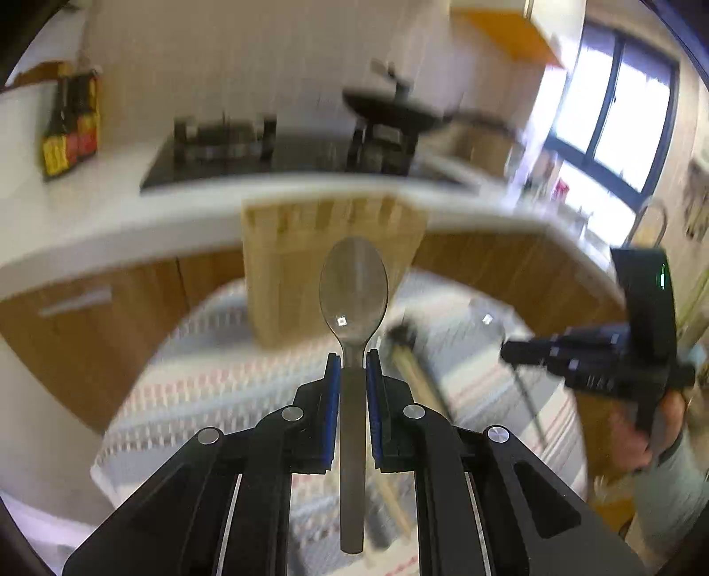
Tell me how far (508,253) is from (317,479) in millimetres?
847

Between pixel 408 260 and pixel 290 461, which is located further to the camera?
pixel 408 260

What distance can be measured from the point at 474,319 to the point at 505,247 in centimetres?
47.8

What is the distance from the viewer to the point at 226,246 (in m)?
0.321

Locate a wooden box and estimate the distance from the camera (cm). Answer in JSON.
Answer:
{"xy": [301, 266], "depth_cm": 21.4}

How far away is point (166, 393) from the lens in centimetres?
21.5

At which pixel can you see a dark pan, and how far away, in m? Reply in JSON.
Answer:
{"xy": [390, 107], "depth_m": 0.511}

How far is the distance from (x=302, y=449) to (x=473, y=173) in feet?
3.384

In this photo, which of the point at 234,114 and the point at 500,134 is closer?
the point at 234,114

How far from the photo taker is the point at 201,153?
39.3 centimetres

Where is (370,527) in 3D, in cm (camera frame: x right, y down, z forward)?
(1.5, 20.4, 17.2)

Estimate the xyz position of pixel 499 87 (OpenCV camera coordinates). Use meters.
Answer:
(0.751, -1.066, 0.954)

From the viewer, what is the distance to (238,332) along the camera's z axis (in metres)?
0.292

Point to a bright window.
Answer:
(621, 115)

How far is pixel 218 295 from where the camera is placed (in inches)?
12.64

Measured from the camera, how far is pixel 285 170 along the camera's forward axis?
387 mm

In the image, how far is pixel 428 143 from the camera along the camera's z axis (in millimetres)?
1053

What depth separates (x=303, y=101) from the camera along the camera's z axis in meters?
0.711

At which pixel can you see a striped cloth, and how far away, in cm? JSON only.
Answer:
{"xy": [213, 390], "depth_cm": 23.5}

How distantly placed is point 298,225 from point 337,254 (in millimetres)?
129

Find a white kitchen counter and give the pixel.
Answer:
(111, 213)

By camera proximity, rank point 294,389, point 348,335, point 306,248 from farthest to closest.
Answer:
point 294,389 → point 306,248 → point 348,335

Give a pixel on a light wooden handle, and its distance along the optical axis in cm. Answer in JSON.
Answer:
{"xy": [421, 381], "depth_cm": 29.6}
